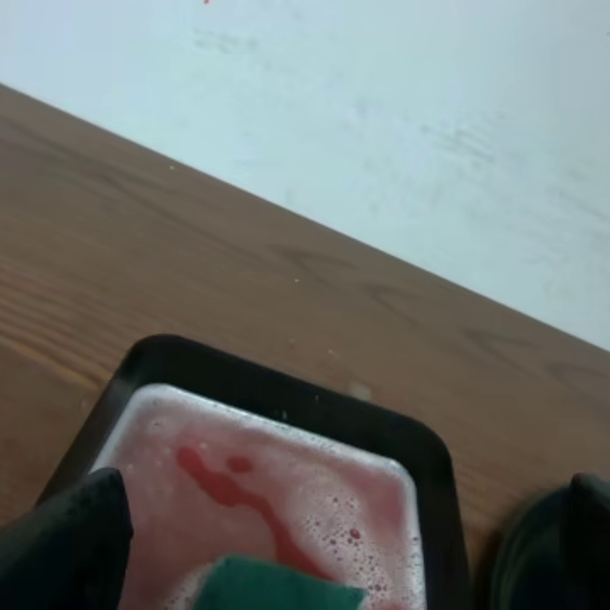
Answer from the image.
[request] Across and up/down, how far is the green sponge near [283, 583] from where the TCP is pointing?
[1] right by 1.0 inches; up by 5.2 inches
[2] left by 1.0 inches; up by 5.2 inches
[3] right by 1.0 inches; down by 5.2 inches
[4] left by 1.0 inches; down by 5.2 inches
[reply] [4] left by 1.0 inches; down by 5.2 inches
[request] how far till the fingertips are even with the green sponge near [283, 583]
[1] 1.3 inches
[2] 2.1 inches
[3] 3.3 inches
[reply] [3] 3.3 inches
